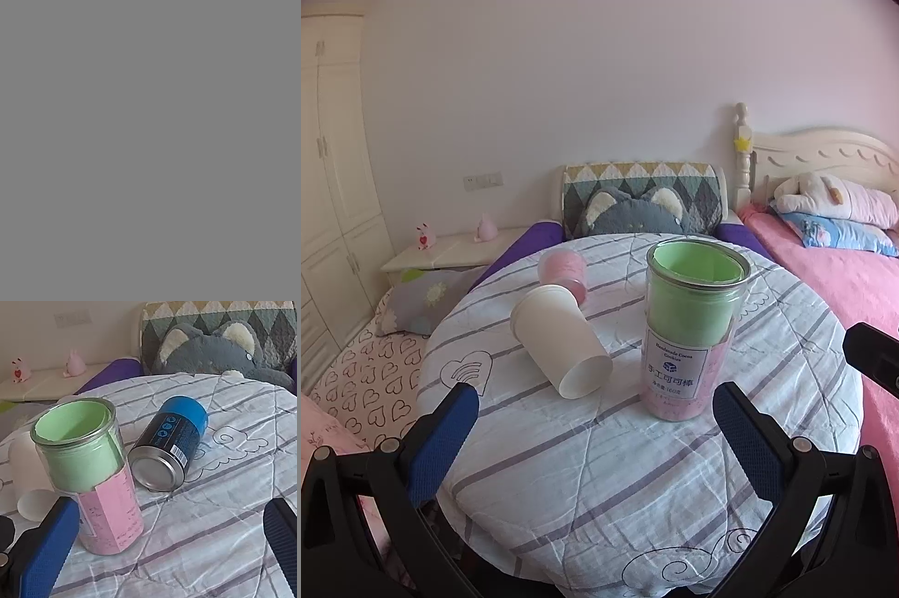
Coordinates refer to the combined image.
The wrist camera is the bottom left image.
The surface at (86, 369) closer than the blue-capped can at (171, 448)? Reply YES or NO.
NO
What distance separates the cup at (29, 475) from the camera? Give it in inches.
11.4 in
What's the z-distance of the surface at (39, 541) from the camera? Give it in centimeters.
8.7 cm
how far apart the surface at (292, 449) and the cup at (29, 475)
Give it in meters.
0.306 m
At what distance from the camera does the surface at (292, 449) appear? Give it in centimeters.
32.0 cm
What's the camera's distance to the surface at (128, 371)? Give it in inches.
44.2 in
